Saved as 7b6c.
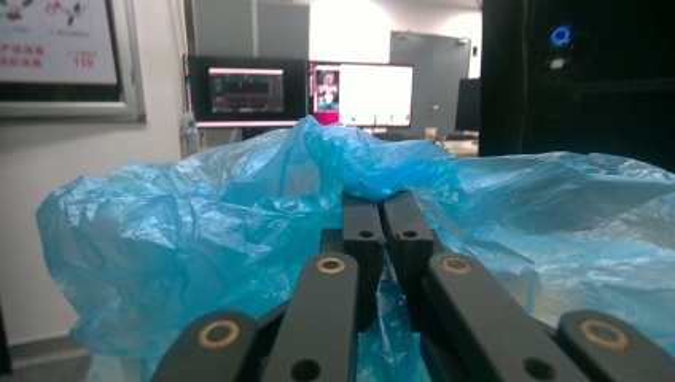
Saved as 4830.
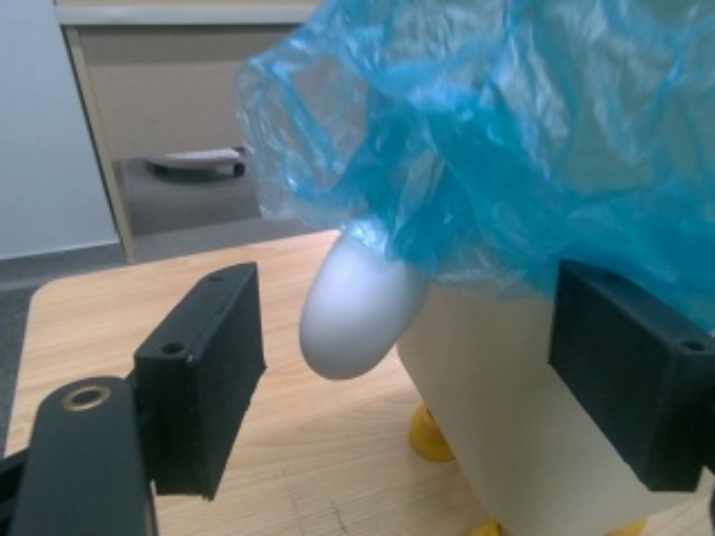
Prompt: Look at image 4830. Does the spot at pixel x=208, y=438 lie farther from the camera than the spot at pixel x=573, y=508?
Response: no

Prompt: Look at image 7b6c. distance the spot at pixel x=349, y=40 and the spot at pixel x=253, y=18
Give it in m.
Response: 2.37

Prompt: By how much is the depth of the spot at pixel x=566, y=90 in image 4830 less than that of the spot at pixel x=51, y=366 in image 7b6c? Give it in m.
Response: 1.20

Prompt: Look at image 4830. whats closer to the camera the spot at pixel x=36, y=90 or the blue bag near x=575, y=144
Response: blue bag near x=575, y=144

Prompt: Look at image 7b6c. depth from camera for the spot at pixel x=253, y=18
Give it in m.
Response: 2.02

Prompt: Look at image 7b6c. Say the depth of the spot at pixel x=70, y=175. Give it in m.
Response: 1.24

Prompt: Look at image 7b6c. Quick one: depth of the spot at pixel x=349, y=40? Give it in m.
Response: 4.16

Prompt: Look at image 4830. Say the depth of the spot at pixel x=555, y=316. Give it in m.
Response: 0.10

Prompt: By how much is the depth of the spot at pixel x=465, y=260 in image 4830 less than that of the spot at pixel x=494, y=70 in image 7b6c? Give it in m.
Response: 1.30

